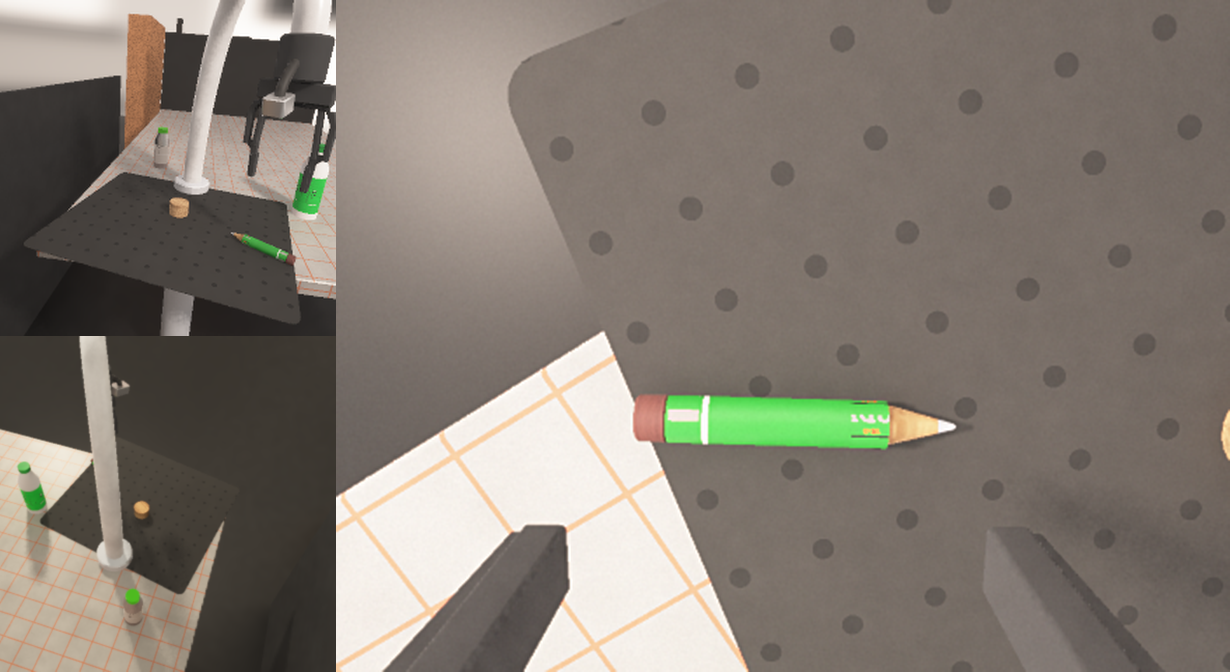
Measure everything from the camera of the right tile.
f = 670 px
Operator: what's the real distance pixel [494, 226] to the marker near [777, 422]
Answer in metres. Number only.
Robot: 0.772
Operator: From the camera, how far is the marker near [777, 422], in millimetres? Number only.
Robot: 241
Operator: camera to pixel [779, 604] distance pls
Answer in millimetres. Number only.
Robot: 273
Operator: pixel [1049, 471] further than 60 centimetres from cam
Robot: No.
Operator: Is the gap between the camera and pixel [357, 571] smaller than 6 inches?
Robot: No.
